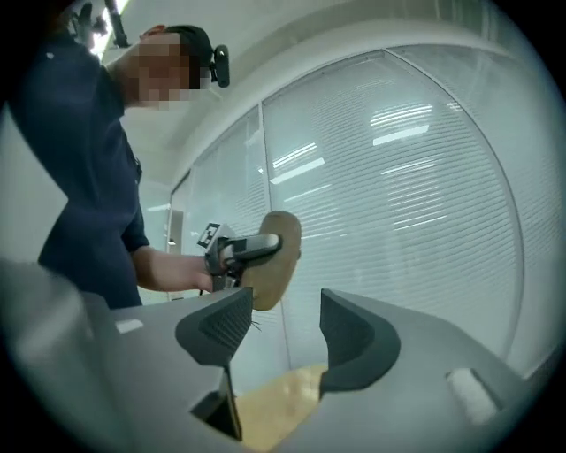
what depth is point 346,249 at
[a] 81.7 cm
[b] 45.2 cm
b
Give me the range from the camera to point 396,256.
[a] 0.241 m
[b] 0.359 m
b
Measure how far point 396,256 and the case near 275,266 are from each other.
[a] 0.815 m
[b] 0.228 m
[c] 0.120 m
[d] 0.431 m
d
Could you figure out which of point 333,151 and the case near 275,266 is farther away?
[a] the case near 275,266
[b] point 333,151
b
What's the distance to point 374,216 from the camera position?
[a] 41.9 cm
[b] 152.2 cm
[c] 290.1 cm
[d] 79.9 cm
a
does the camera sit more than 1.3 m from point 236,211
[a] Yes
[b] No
b
